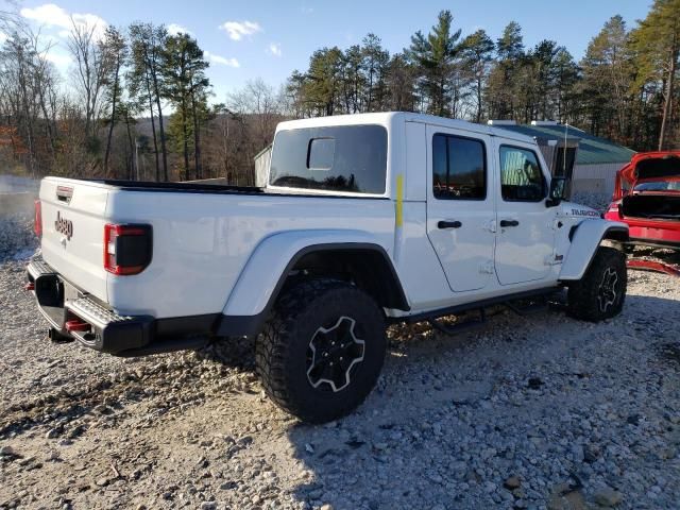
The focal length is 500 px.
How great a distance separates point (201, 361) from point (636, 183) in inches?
335

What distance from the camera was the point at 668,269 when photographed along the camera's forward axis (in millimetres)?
7359

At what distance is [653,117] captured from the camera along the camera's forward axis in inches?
1966

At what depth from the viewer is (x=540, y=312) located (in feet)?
19.4

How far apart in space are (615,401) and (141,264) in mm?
3399

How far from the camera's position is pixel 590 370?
4.25 metres

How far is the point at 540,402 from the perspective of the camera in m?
3.66

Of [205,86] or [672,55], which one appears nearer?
[672,55]

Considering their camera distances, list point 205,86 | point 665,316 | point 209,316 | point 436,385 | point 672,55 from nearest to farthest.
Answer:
point 209,316, point 436,385, point 665,316, point 672,55, point 205,86

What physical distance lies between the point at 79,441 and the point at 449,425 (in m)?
2.35

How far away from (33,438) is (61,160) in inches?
825

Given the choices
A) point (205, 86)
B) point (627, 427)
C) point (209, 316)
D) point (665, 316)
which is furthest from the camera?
point (205, 86)

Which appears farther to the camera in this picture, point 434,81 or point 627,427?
point 434,81

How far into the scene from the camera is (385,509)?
2.51 metres

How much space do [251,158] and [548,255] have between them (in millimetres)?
45272

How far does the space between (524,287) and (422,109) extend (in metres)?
45.9

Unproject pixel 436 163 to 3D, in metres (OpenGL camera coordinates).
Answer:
(0.73, 0.69, -3.79)

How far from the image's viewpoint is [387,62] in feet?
161

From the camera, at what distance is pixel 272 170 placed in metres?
4.75

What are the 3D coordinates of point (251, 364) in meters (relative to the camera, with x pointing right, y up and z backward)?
(-0.75, -0.93, -4.23)

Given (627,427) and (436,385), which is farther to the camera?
(436,385)

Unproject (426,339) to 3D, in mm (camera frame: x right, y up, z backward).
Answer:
(855, -834, -4961)

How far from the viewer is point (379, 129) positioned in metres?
3.66
